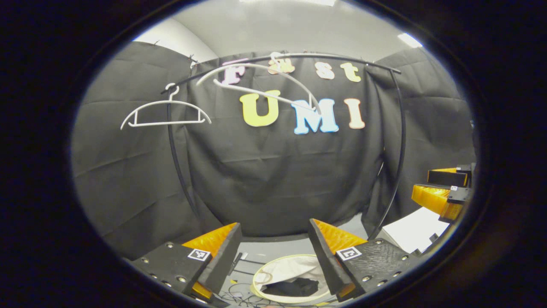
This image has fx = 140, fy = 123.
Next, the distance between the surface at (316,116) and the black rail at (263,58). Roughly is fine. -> 28 in
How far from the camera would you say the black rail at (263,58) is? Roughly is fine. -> 11 in
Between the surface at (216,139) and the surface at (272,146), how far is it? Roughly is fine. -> 17 in
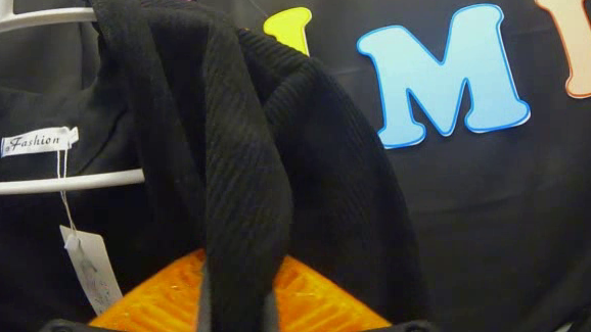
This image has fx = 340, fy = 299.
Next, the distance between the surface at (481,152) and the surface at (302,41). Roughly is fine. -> 20 in
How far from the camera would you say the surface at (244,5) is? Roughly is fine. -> 29 in
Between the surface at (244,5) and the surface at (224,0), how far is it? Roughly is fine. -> 3 in
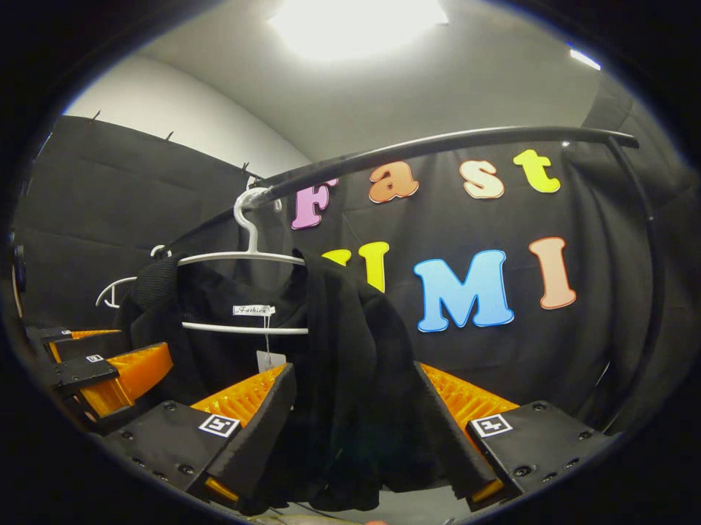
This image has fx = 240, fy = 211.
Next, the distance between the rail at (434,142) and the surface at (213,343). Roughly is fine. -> 14 in
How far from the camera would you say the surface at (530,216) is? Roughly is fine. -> 28 in
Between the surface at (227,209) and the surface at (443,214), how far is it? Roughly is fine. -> 31 in
